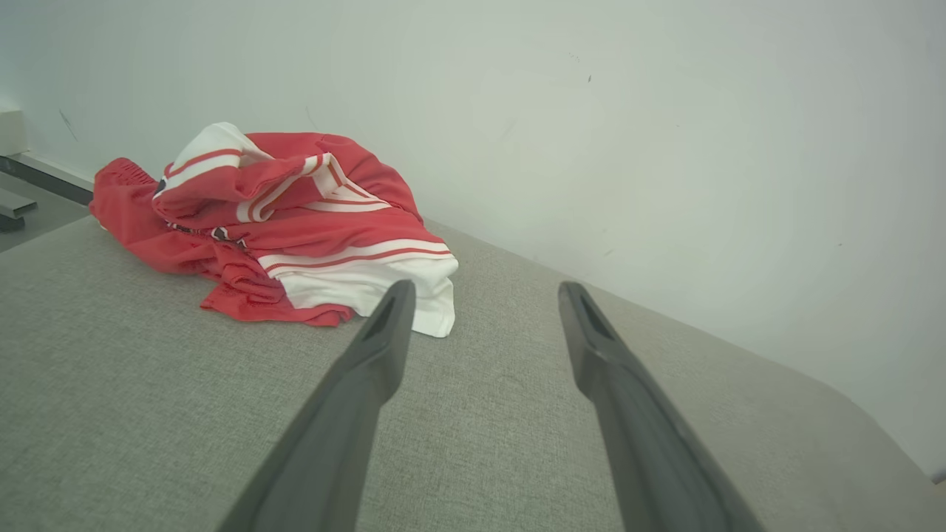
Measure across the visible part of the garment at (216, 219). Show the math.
Real size ≈ 26.6 cm
Edge pixels: (91, 209), (442, 239)
Size in pixels = √((442 - 91)² + (239 - 209)²) = 352 px
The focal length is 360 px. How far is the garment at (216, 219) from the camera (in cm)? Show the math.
Depth = focal length · real size / size in pixels = 360 · 26.6 / 352 = 27.2 cm
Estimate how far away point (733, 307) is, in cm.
70.8
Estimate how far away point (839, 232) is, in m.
0.626
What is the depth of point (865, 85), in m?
0.523
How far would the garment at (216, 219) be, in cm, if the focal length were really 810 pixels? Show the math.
Depth = focal length · real size / size in pixels = 810 · 26.6 / 352 = 61.2 cm
